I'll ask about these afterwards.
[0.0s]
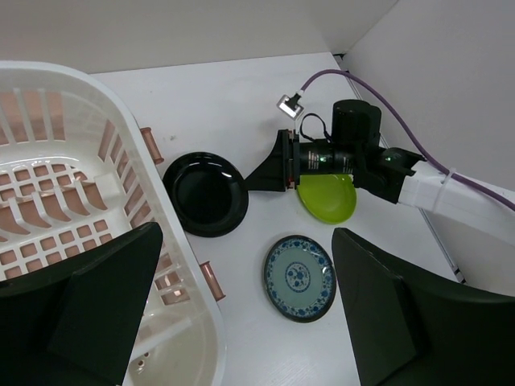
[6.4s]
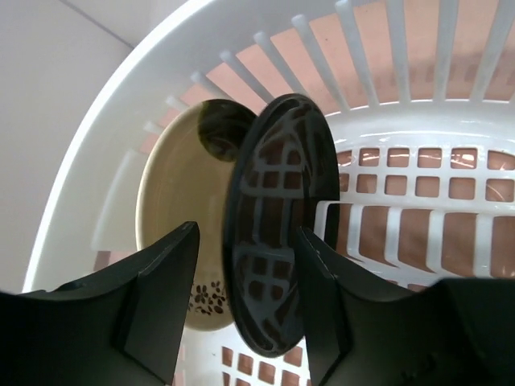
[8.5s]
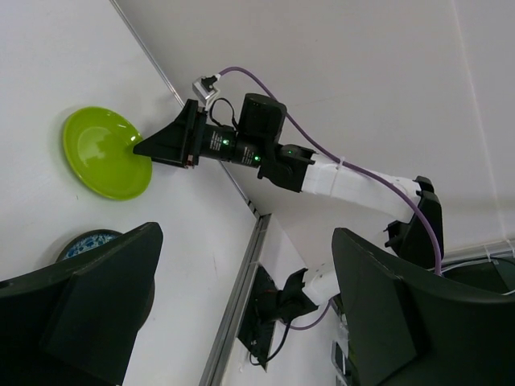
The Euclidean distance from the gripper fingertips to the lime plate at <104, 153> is 16.2 inches.
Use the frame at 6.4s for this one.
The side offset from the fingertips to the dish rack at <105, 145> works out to 3.3 inches left.
